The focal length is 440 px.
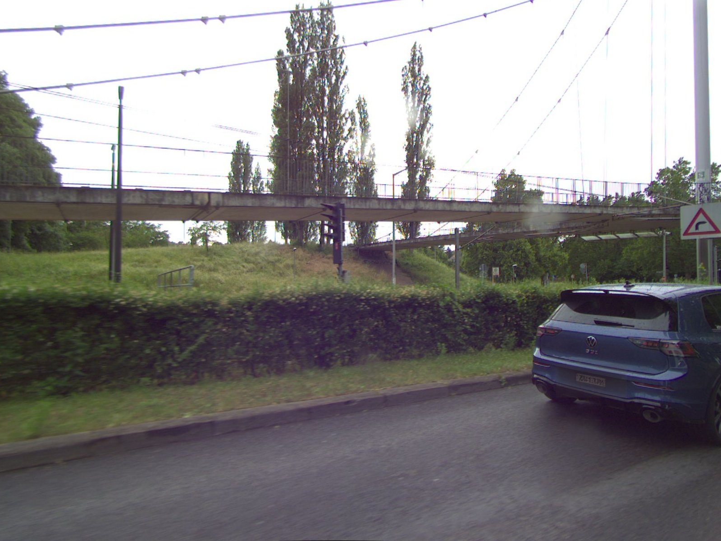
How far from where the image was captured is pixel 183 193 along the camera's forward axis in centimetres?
1236

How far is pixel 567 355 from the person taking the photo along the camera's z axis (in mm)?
4078

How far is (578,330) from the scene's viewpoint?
13.3ft

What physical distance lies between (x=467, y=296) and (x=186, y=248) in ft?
142

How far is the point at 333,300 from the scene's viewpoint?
23.4 feet

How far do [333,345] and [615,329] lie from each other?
169 inches

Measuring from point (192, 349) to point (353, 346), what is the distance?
2.65 meters

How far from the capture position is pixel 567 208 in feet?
70.1

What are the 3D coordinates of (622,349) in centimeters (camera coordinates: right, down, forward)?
(220, 64, 386)

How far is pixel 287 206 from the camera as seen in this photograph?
1431cm

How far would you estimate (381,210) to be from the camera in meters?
17.2

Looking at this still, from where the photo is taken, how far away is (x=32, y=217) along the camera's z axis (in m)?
12.9

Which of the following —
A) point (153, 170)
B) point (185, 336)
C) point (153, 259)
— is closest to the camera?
point (185, 336)

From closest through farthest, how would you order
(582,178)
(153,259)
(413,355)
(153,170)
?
(413,355)
(153,170)
(582,178)
(153,259)

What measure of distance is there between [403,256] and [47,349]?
50.8m

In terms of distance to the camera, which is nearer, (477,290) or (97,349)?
(97,349)

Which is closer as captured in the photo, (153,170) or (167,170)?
(167,170)

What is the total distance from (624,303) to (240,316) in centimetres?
480

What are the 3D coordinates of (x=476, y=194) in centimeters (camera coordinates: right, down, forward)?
(471, -297, 1854)

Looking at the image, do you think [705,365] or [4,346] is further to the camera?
[4,346]

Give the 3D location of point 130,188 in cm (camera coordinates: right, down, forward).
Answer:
(-620, -213, 1163)

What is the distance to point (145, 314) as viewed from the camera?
5.75 m

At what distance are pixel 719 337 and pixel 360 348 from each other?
4.80 metres
